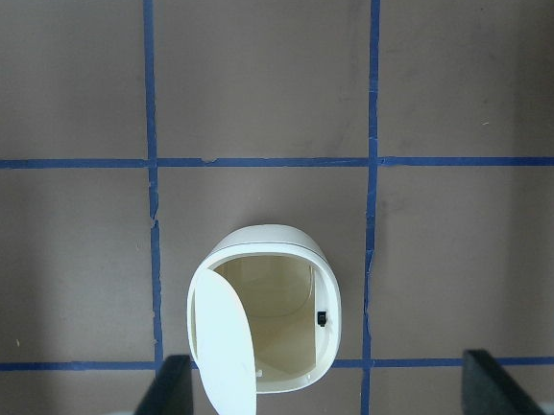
depth at the spot at pixel (16, 49) = 0.472 m
the spot at pixel (166, 169) to the spot at pixel (155, 363) dist = 0.230 m
the spot at pixel (414, 324) distance to camera = 0.517 m
the spot at pixel (199, 191) z-depth = 0.496 m
the spot at pixel (155, 363) depth = 0.530 m
estimated depth of the spot at pixel (396, 171) = 0.489 m
